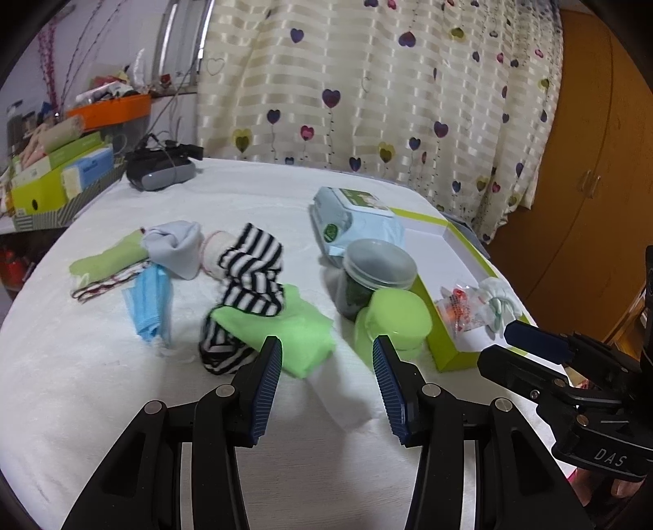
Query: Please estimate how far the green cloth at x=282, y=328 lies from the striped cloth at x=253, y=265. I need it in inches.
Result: Roughly 2 in.
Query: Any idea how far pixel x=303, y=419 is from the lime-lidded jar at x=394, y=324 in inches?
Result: Roughly 4 in.
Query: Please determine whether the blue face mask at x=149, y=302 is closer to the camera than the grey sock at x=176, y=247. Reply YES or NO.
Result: YES.
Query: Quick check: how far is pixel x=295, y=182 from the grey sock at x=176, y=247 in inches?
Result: Roughly 14 in.
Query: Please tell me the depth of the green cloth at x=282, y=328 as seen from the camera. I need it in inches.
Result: Roughly 7 in.
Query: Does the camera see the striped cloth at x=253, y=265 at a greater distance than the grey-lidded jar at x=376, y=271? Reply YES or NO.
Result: NO.
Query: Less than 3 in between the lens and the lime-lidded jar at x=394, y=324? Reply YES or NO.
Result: NO.
